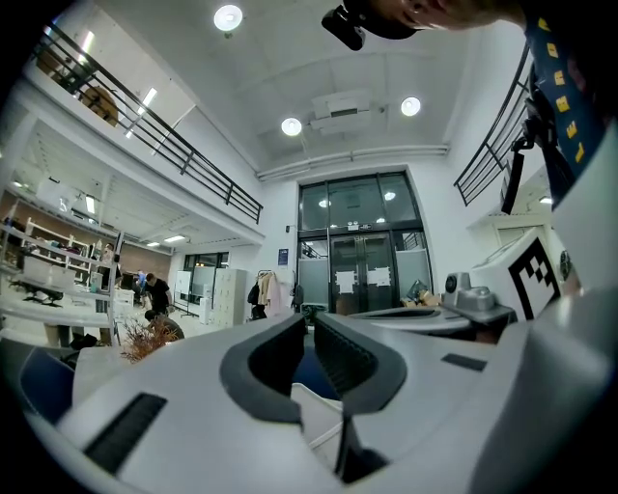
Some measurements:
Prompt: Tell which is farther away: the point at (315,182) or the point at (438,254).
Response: I'd go with the point at (315,182).

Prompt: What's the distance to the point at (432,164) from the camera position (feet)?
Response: Looks like 10.8 feet.

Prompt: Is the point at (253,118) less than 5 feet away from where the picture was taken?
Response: no

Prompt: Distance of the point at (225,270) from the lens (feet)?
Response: 12.7 feet, roughly.

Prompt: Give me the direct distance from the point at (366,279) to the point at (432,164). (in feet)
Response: Roughly 13.1 feet in a straight line.

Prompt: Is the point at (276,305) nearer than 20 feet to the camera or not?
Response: yes

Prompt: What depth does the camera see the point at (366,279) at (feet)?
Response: Depth: 11.2 feet.

